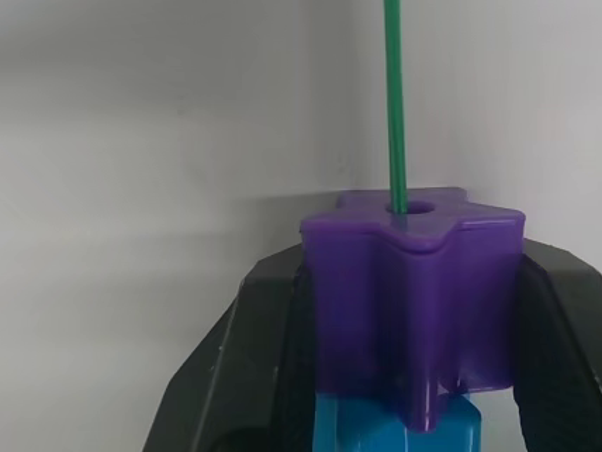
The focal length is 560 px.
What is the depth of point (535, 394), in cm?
7.6
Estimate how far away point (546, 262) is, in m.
0.079
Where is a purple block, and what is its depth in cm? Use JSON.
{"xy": [411, 289], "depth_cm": 7.6}
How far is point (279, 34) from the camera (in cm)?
9.8
